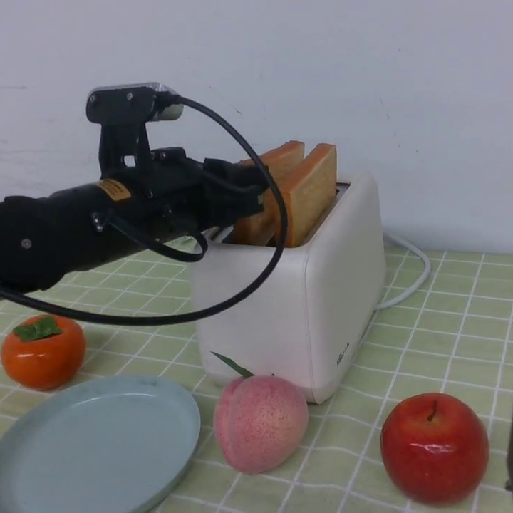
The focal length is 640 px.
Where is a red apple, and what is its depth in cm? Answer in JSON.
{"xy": [432, 433], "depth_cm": 47.0}
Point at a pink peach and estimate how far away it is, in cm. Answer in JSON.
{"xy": [261, 407], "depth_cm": 51.7}
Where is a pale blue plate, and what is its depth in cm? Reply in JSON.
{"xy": [93, 453], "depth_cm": 58.3}
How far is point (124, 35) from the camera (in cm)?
87.6
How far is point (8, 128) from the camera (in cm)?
103.6
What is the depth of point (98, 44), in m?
0.898
